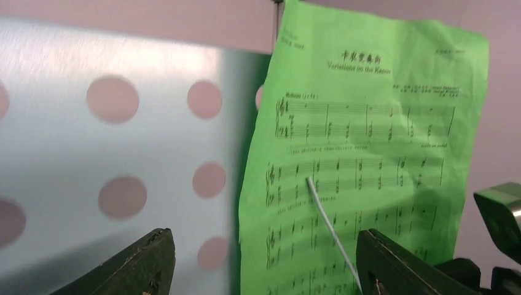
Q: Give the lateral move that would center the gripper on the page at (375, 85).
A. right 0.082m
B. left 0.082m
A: A
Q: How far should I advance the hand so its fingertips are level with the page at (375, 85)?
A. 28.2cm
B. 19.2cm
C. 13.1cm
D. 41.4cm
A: C
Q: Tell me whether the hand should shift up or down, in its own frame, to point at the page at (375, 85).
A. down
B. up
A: B
